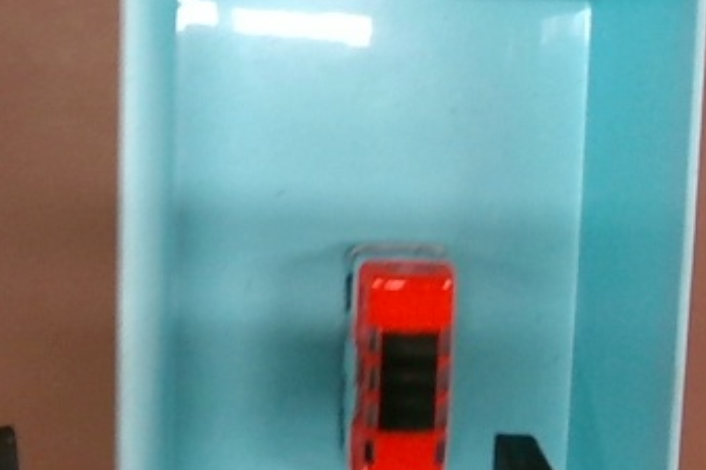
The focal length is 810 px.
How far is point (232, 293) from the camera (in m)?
0.43
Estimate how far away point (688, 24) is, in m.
0.34
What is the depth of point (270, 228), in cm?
43.0
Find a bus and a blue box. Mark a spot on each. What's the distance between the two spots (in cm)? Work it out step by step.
Bus: at (402, 370), depth ≈ 37.9 cm
Blue box: at (642, 199), depth ≈ 37.6 cm
Difference across the image ≈ 13.8 cm
Depth difference = 37.9 − 37.6 = 0.3 cm
Total distance = √(difference across the image² + depth difference²) = √(13.8² + 0.3²) = 13.8 cm
